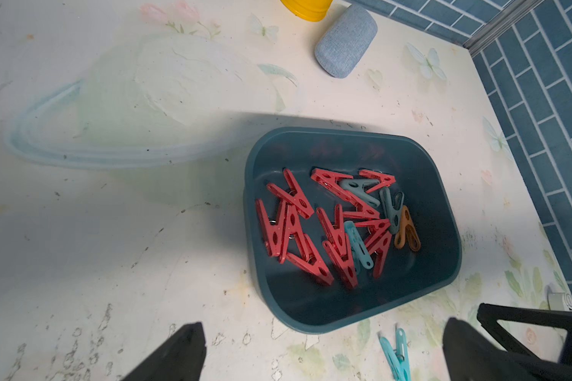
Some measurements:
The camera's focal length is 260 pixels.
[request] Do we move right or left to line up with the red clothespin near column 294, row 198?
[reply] With the gripper as reference, the red clothespin near column 294, row 198 sits to the left.
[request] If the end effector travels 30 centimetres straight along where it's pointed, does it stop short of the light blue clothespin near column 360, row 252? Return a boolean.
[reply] False
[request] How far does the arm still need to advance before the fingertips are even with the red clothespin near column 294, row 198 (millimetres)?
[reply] The forward offset of the red clothespin near column 294, row 198 from the gripper's fingertips along the gripper's pointing direction is 175 millimetres.
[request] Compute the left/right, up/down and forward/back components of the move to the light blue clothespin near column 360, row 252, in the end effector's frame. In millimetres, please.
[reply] In gripper coordinates, the offset from the fingertips to the light blue clothespin near column 360, row 252 is 41 millimetres to the right, 108 millimetres down and 157 millimetres forward.
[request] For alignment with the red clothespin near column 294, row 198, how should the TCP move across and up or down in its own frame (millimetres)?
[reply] Aligning the claw with the red clothespin near column 294, row 198 in the gripper's own frame takes 31 millimetres to the left and 54 millimetres down.
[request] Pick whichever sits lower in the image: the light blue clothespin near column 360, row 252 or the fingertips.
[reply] In the image, the fingertips appear lower than the light blue clothespin near column 360, row 252.
